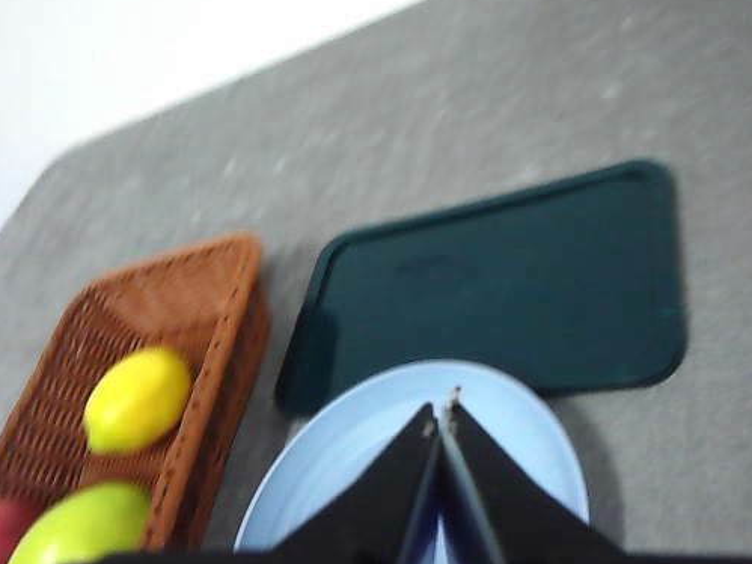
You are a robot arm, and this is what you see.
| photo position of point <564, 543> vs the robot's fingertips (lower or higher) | Lower. |
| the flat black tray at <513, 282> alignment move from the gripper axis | Right 4.4 cm and down 7.6 cm. |
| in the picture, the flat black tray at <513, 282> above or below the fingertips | Above. |
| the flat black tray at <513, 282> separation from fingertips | 30.1 cm. |
